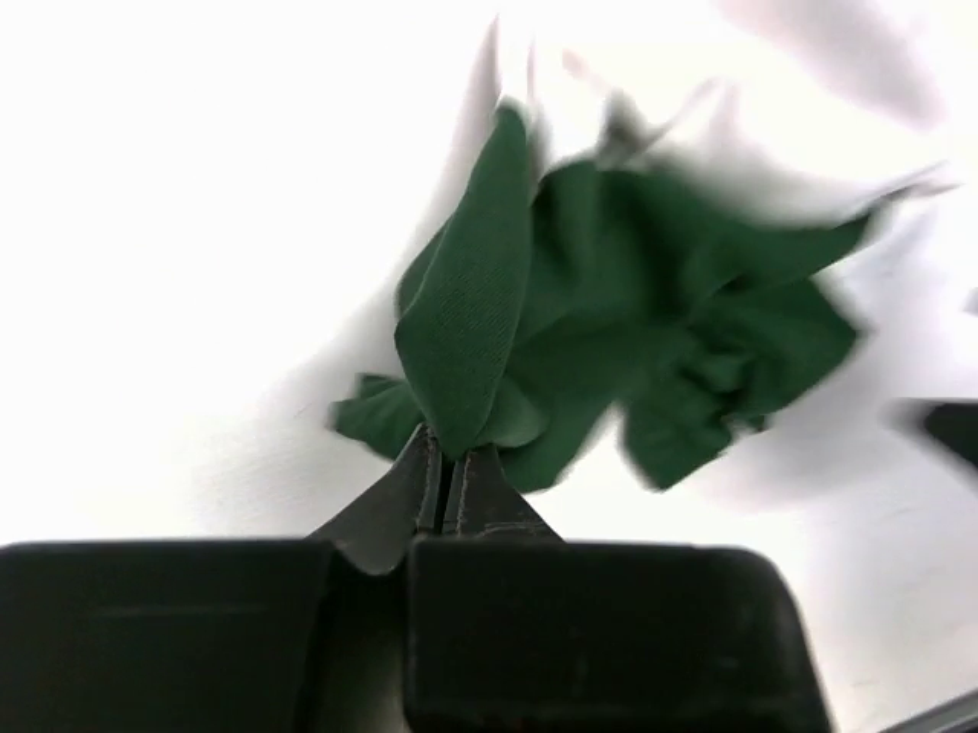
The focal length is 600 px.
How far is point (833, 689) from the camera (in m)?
0.40
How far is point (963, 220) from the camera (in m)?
0.38
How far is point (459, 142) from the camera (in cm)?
28.5
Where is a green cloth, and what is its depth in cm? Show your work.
Position in the image: (586, 297)
Edges: (565, 467), (657, 171)
Apparent span = sqrt((657 - 565)**2 + (467 - 171)**2) = 310 px
True span ~ 14.3 cm
Distance = focal length * true span / apparent span = 600 * 14.3 / 310 = 27.7 cm
